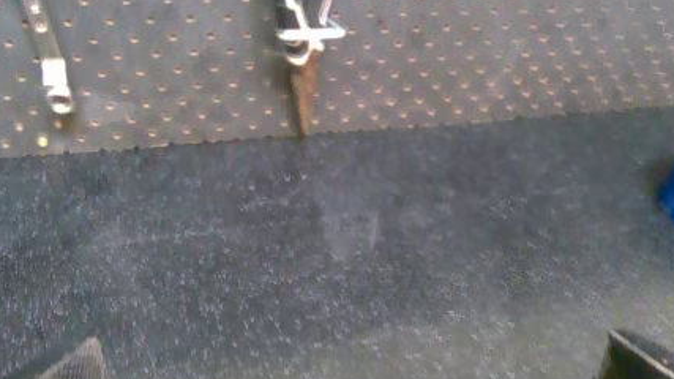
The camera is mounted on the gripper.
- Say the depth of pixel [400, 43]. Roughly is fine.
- 16 in
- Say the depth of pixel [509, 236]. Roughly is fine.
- 14 in
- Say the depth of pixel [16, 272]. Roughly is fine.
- 12 in
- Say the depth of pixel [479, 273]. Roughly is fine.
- 13 in
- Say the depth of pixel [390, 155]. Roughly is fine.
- 17 in
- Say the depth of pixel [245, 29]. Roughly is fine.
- 14 in
